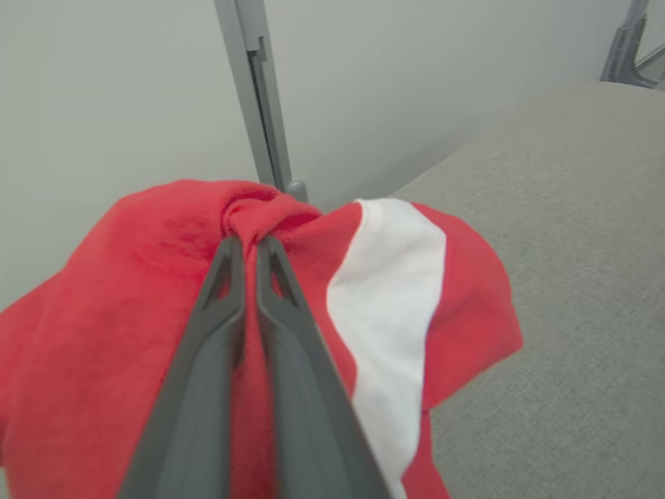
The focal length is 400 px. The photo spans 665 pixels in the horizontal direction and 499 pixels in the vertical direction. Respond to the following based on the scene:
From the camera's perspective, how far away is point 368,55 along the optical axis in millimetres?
654

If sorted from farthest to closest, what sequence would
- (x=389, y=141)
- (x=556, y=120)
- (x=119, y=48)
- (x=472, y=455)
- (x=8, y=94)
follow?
(x=389, y=141) → (x=556, y=120) → (x=119, y=48) → (x=8, y=94) → (x=472, y=455)

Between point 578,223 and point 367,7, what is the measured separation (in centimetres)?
43.3

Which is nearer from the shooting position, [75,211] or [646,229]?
[646,229]

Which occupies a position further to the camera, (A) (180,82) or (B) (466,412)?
(A) (180,82)

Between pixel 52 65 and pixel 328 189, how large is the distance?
20.26 inches

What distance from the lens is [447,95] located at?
0.84 m

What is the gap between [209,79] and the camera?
500 millimetres

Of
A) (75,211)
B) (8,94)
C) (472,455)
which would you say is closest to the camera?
(472,455)

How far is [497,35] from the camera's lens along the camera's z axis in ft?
2.77

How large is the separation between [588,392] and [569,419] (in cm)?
2.6

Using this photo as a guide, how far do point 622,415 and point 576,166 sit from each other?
28.0 cm

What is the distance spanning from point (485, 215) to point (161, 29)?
0.42 metres

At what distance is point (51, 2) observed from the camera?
0.34 m

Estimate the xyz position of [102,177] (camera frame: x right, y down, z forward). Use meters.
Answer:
(-0.301, -0.094, 0.471)

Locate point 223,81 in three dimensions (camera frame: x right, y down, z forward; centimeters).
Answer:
(-14.8, -23.2, 51.4)

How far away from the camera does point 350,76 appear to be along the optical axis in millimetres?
655

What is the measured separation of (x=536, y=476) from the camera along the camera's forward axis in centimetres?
26.7

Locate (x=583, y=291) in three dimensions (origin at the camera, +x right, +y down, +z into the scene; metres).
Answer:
(0.198, 0.033, 0.354)

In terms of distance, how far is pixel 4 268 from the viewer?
44.7 cm

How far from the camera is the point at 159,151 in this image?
0.51 m

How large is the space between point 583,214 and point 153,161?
49.7cm

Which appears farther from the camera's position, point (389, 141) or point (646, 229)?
point (389, 141)
